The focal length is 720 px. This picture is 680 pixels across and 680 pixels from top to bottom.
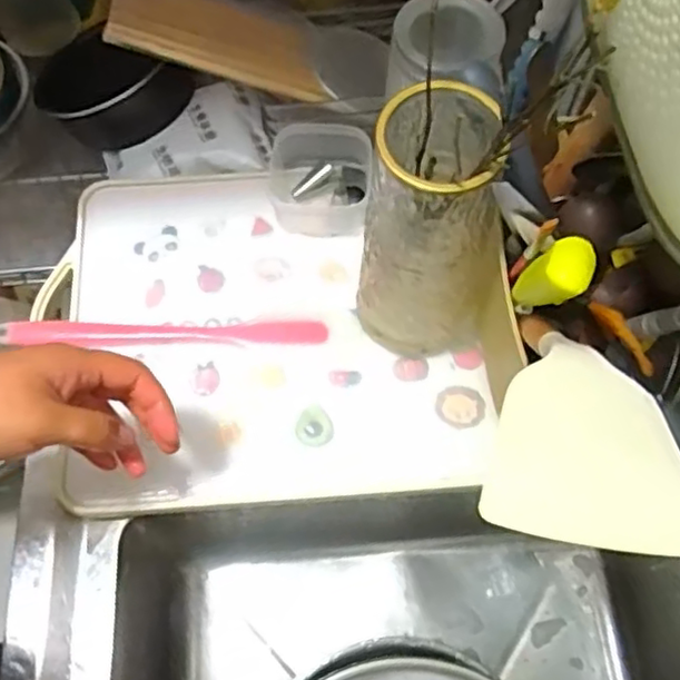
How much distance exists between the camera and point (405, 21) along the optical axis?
441 millimetres

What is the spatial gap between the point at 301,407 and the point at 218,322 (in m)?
0.092

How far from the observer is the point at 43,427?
366 mm

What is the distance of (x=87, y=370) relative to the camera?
396 millimetres

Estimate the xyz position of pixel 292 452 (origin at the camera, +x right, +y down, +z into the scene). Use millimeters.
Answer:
(-34, 80, 509)

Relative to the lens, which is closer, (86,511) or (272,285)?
(86,511)

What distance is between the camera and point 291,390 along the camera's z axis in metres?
0.523

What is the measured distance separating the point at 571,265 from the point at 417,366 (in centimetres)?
23.0

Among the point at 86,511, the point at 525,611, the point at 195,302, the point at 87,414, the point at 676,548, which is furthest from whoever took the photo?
the point at 525,611

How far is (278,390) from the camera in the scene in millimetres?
524

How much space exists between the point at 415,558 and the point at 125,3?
53.7 cm

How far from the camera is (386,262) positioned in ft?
1.424

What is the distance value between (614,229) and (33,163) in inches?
19.84

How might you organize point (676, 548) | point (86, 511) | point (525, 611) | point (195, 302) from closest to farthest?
point (676, 548) → point (86, 511) → point (195, 302) → point (525, 611)

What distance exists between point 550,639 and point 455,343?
1.063 ft

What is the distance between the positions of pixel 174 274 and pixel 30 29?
0.319 meters

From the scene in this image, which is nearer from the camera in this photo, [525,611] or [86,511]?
[86,511]

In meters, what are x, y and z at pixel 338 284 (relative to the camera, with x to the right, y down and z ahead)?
(-0.001, -0.043, 0.559)

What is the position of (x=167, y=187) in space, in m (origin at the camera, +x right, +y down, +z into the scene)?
(-0.143, -0.127, 0.598)

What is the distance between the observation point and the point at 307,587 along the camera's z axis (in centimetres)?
68.9

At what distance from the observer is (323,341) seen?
1.757 ft

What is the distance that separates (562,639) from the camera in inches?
26.24

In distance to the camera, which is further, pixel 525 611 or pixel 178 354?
pixel 525 611
